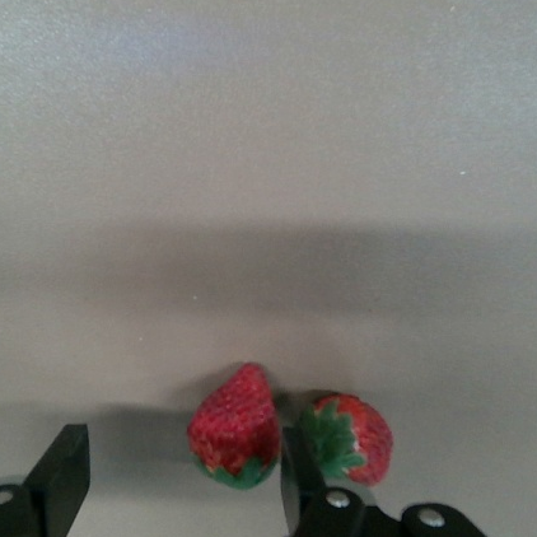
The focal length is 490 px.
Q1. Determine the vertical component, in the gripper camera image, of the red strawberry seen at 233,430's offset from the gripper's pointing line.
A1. Up by 0.011 meters

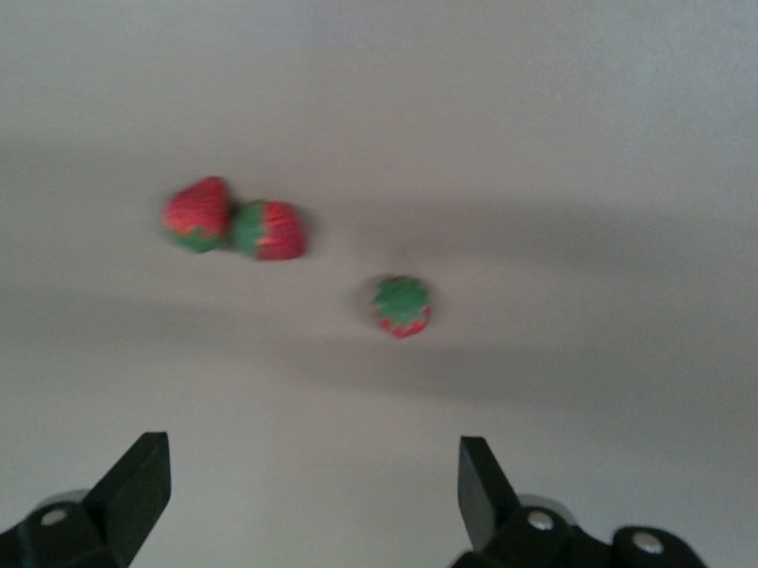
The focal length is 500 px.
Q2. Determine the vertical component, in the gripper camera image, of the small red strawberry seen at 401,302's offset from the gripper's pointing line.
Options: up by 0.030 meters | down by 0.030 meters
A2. up by 0.030 meters

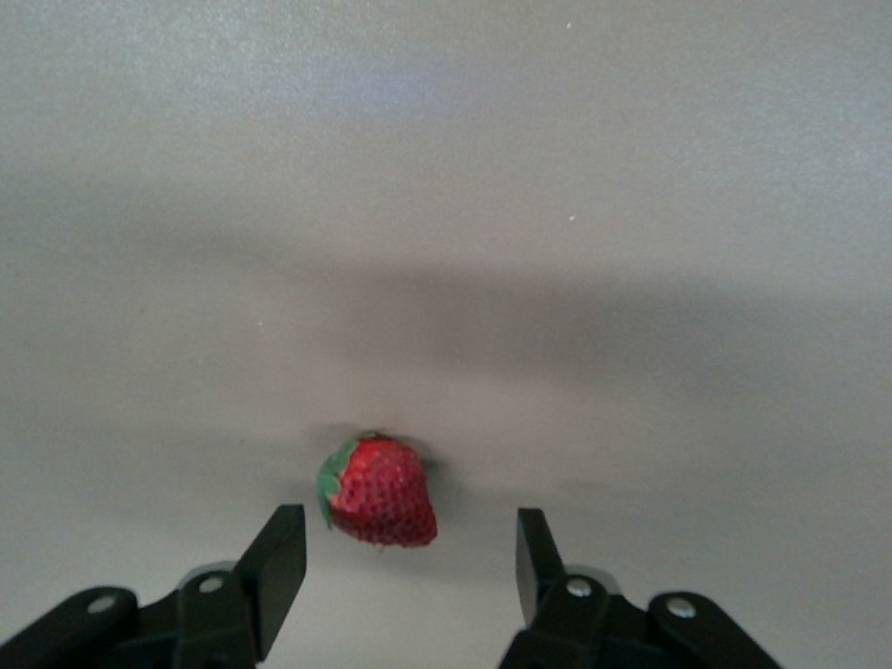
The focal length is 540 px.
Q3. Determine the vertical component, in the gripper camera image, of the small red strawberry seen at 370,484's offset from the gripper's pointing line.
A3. Up by 0.017 meters

